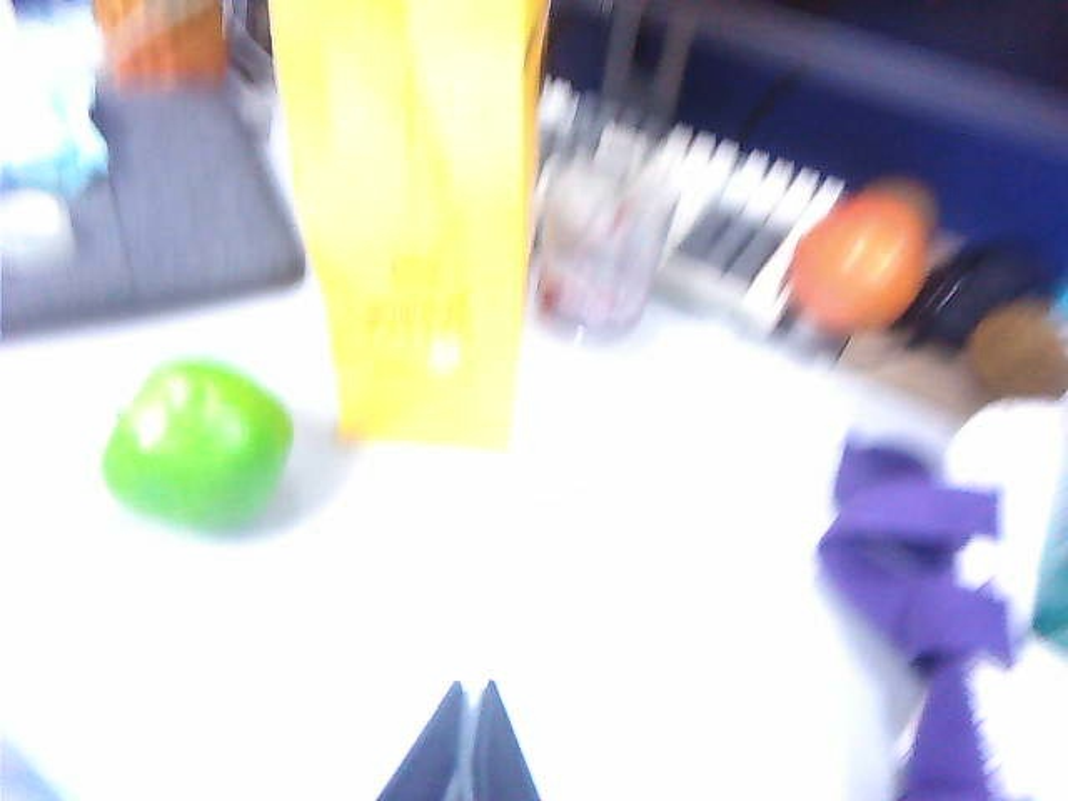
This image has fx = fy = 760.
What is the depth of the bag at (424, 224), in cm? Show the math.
Physical size ≈ 9.2 cm
Opposite edges: (301, 224), (526, 224)
Apparent size = 526 − 301 = 225 px
Distance = focal length × physical size / apparent size = 760 × 9.2 / 225 = 31.1 cm
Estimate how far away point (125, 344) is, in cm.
44.1
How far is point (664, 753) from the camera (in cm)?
30.8
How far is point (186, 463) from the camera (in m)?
0.309
